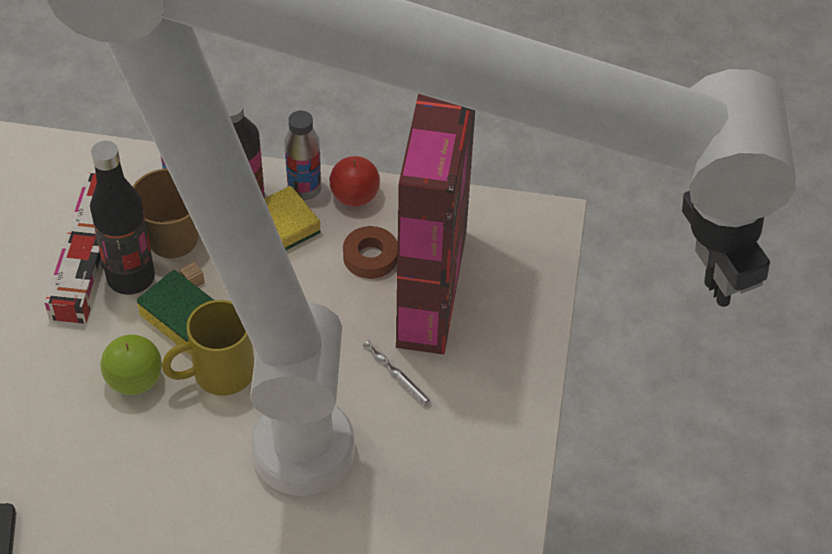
Please verify whether the lens is less than 240 cm from the spot at <363, 512>. Answer: Yes.
Please report the distance between the lens and the box at pixel <432, 222>. Report lengths in centimetres. Answer: Roughly 166 cm.
is the spot at <772, 93> more distant from the lens than the spot at <438, 340> Answer: No.
Estimate how far the mug at pixel <215, 363> lies from the box at pixel <432, 222> in the physical scene. Report lengths in centimetres. Answer: Roughly 31 cm.
Tell me how far into the scene the mug at pixel <215, 363> sits, measured from the camera. Report lengths in centimetres. Answer: Roughly 176 cm.
Depth of the bottle at pixel <120, 224> from the viewer in centimetres? Answer: Roughly 179 cm.
